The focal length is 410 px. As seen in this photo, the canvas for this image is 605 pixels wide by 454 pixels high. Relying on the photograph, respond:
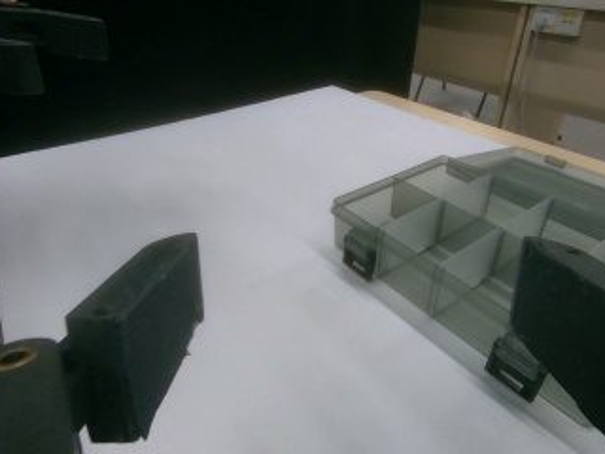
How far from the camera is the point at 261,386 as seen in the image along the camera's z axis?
217 mm

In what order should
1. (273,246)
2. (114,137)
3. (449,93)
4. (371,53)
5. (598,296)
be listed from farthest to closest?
(449,93) > (371,53) > (114,137) > (273,246) > (598,296)

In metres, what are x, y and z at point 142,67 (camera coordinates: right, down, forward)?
(-0.325, -0.326, 0.848)

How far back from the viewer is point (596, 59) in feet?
4.456

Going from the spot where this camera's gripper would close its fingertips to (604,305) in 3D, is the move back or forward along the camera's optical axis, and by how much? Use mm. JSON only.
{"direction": "back", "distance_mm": 52}

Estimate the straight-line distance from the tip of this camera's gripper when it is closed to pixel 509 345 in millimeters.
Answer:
135

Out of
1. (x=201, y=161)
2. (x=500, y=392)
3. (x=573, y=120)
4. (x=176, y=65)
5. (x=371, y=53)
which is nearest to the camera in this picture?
(x=500, y=392)

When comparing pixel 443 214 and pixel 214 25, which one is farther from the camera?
pixel 214 25

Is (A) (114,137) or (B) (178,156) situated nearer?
(B) (178,156)

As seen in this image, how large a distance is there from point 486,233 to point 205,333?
0.629 ft

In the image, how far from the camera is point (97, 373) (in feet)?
0.209

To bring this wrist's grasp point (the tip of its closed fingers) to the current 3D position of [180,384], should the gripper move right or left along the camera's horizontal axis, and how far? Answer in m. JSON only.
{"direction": "left", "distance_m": 0.078}

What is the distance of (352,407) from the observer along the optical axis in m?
0.205

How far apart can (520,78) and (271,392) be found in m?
1.771

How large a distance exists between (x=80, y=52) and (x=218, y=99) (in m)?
0.706

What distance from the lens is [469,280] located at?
10.29 inches

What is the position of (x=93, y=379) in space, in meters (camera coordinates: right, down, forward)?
(-0.032, 0.023, 0.064)

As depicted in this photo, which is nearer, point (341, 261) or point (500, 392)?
point (500, 392)

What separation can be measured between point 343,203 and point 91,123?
0.748 metres

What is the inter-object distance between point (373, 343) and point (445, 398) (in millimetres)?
49

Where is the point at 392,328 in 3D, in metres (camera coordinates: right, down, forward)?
(0.055, 0.061, 0.247)

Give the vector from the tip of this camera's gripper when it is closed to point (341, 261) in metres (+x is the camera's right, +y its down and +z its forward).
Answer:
(0.015, 0.019, 0.190)

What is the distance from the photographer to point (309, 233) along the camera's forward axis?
33.3 centimetres

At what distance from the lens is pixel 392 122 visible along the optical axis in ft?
1.762

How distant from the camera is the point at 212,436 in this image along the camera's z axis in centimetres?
19.5

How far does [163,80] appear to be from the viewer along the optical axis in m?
0.878

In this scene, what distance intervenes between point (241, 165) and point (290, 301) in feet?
0.703
